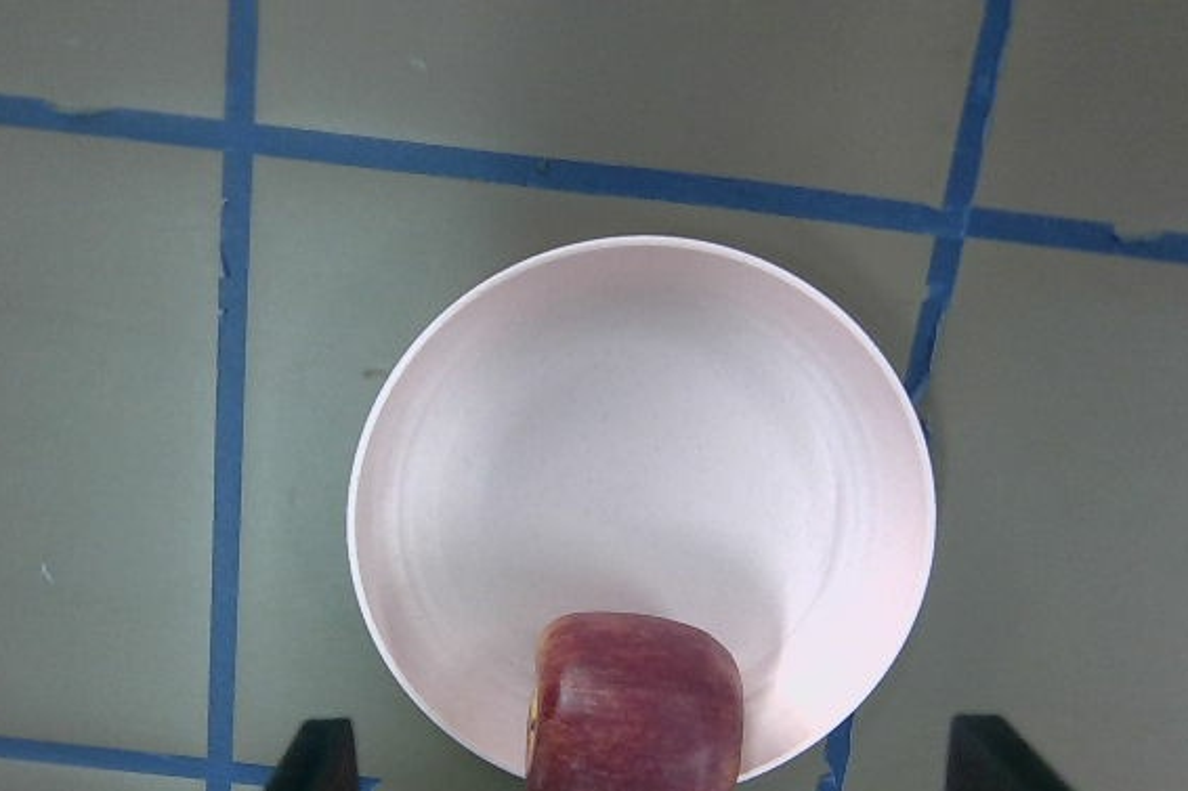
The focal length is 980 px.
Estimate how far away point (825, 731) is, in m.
0.345
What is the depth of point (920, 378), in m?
0.340
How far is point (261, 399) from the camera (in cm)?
34.6
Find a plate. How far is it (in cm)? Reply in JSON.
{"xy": [624, 420], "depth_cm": 34.2}
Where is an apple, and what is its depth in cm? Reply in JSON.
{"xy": [634, 724], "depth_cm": 29.4}
